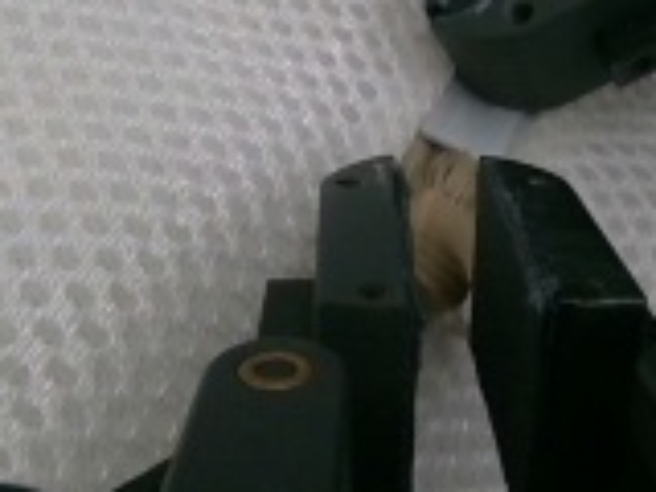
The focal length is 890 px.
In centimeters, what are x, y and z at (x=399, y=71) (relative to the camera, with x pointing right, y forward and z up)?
(1.0, 12.1, 2.4)

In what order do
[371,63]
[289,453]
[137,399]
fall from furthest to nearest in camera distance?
[371,63] → [137,399] → [289,453]

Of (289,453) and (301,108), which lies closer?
(289,453)

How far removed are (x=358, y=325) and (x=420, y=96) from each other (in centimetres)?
5.7

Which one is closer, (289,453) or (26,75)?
(289,453)

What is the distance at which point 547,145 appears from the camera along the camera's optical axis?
0.116m

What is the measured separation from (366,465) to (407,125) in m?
0.058

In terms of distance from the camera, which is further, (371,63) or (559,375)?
(371,63)

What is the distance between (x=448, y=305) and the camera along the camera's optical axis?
3.98 inches

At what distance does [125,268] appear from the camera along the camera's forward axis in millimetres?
100

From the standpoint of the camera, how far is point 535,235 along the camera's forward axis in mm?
78

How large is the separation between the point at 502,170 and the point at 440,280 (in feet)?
0.053

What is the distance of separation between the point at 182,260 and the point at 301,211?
0.017m

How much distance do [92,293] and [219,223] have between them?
0.055 feet

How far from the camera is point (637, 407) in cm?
6.5

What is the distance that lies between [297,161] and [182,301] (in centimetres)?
2.4

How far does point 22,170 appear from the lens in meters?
0.101

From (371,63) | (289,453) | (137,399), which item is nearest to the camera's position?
(289,453)

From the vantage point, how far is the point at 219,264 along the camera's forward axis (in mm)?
104

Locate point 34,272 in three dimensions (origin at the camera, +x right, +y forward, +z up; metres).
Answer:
(-0.032, 0.097, -0.003)

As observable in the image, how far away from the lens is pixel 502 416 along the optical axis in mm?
80

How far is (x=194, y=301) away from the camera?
0.101 m

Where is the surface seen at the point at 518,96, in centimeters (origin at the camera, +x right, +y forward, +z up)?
(2.5, 11.4, 1.9)
